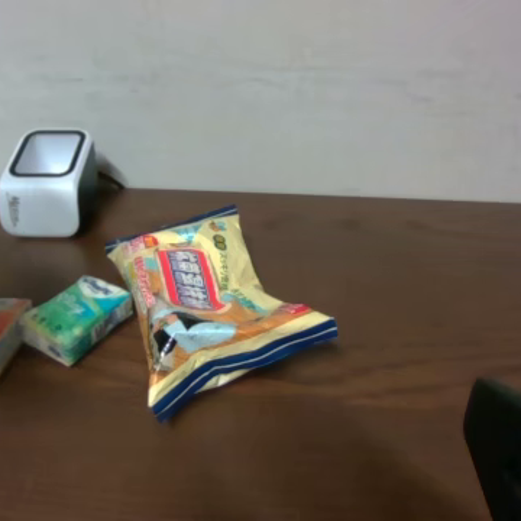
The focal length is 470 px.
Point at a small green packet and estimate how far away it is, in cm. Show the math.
Position in the image: (74, 319)
Opposite edges: (38, 348), (112, 285)
Apparent size = sqrt((112 - 38)^2 + (348 - 285)^2) = 97 px
True size ≈ 7.1 cm
Depth = focal length * true size / apparent size = 470 * 7.1 / 97 = 34.4 cm
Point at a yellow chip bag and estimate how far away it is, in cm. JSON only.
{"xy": [219, 330], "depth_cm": 29.4}
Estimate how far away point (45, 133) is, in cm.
54.3
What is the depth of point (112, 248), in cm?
43.7
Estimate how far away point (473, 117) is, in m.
0.534
